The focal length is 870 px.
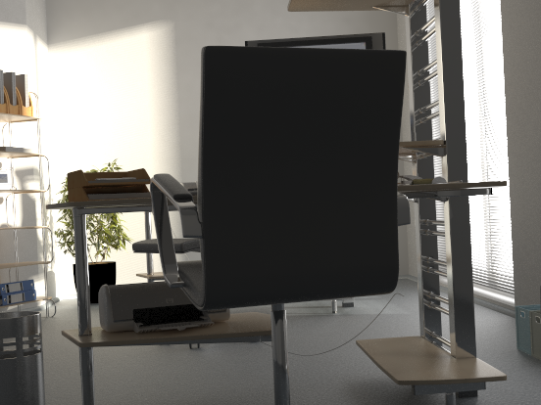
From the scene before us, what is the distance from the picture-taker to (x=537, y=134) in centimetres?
437

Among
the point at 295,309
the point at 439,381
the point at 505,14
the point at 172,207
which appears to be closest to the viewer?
the point at 439,381

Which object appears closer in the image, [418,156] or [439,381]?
[439,381]

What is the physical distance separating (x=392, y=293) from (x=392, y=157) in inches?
174

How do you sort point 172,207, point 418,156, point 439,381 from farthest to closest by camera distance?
point 418,156
point 172,207
point 439,381

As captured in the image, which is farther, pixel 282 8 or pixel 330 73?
pixel 282 8

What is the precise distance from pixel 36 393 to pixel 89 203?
71cm

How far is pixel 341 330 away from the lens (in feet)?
15.4

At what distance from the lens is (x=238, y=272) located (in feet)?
6.60

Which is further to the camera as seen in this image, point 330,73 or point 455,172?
point 455,172

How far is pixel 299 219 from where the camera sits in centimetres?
205

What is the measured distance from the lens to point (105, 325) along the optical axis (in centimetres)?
303

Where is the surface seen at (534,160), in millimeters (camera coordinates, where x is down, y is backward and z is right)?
(-217, -4432, 1374)

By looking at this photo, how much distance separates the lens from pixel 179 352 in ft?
14.0

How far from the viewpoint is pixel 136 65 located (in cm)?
752

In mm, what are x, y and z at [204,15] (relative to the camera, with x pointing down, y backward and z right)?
(-1615, -7559, -564)

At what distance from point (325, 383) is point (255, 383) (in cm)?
28

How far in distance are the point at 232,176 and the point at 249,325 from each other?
1142 mm

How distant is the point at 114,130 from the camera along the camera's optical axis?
296 inches

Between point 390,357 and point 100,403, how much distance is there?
107 cm

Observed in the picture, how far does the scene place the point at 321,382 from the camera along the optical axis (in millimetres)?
3336

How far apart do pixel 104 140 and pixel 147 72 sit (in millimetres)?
682

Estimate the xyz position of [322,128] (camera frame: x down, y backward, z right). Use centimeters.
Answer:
(-17, -203, 12)
